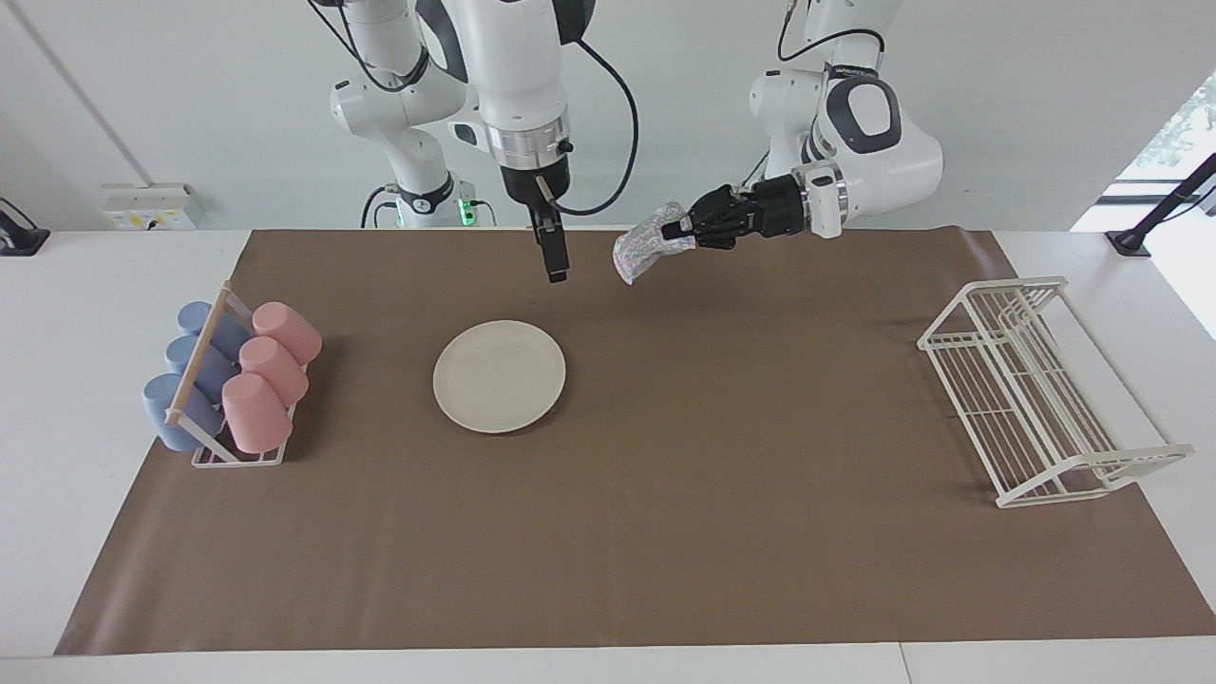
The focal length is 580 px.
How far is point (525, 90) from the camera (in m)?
0.539
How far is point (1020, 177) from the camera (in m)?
1.988
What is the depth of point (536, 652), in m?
0.776
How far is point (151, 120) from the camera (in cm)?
167.2
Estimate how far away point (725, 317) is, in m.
1.113
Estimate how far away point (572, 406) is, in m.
0.997
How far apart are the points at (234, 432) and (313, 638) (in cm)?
31.2
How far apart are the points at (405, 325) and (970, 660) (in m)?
1.025
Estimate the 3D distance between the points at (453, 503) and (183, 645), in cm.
38.2
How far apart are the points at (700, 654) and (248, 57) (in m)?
1.767
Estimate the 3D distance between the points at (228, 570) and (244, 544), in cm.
3.8
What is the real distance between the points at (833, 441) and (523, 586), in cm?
54.3
